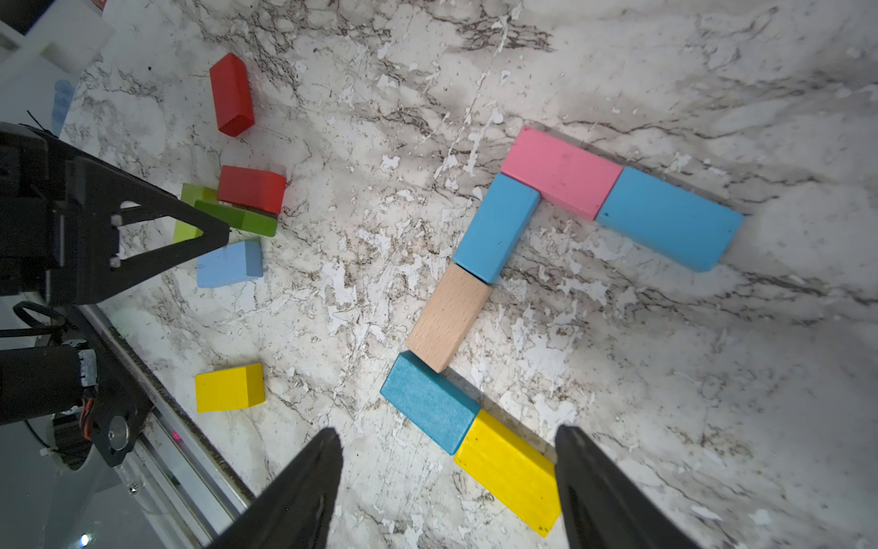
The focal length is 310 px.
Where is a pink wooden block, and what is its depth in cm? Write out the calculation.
Pixel: (574, 178)
Edges: (512, 147), (608, 194)
Size in pixels = sqrt((608 - 512)^2 + (194 - 147)^2) = 107 px
True size ≈ 5.9 cm
Distance from the camera = focal length * true size / size in pixels = 310 * 5.9 / 107 = 17.1 cm
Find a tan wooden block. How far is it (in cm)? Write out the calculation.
Pixel: (458, 298)
Edges: (422, 361), (472, 275)
Size in pixels = sqrt((472 - 422)^2 + (361 - 275)^2) = 99 px
True size ≈ 5.9 cm
Distance from the camera = focal length * true size / size in pixels = 310 * 5.9 / 99 = 18.5 cm
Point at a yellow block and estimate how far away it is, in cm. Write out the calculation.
Pixel: (516, 473)
Edges: (494, 495), (534, 448)
Size in pixels = sqrt((534 - 494)^2 + (495 - 448)^2) = 62 px
True size ≈ 3.3 cm
Distance from the camera = focal length * true size / size in pixels = 310 * 3.3 / 62 = 16.5 cm
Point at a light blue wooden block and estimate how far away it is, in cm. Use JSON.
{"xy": [666, 218], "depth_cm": 15.6}
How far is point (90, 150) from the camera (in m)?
0.37
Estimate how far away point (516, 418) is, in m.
0.19
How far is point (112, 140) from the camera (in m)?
0.35
